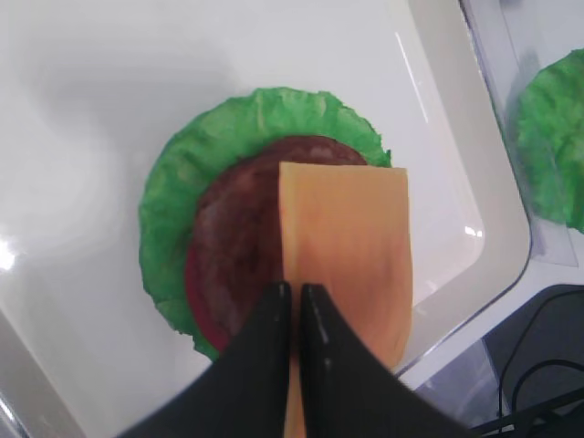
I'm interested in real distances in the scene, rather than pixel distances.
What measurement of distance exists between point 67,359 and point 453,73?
8.89 inches

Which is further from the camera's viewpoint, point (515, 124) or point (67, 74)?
point (515, 124)

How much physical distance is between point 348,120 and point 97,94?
0.105m

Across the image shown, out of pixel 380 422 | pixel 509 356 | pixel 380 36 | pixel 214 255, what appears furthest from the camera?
pixel 509 356

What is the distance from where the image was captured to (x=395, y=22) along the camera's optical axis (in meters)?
0.233

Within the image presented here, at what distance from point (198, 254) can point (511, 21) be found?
23.3cm

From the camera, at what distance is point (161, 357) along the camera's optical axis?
0.198 meters

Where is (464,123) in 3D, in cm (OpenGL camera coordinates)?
(9.4, 4.1, -24.6)

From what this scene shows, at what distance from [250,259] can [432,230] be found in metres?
0.130

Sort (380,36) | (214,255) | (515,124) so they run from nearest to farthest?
(214,255), (380,36), (515,124)

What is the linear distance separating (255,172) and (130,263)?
0.235 ft

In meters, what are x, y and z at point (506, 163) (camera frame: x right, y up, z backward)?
(0.115, 0.019, -0.242)

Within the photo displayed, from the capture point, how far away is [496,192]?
253mm

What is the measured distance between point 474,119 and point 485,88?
1.8 cm

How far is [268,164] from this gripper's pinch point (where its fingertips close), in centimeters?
6.1

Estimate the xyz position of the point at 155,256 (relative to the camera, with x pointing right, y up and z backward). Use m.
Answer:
(-0.053, -0.022, -0.173)

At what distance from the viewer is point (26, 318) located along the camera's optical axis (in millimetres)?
176

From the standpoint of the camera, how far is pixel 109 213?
0.186 metres

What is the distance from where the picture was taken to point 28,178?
17.4 centimetres

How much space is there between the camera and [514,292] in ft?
0.946

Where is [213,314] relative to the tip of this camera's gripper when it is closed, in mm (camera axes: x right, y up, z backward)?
(-30, -15, -45)

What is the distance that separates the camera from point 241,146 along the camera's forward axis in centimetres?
18.1

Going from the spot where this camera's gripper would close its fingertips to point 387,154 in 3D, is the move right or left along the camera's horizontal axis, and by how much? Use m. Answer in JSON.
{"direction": "right", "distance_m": 0.042}

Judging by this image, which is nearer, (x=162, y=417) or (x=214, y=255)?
(x=162, y=417)

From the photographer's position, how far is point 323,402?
0.068m

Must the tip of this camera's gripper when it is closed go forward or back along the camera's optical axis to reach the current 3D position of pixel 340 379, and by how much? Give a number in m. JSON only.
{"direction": "back", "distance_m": 0.047}

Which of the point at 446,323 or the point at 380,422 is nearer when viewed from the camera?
the point at 380,422
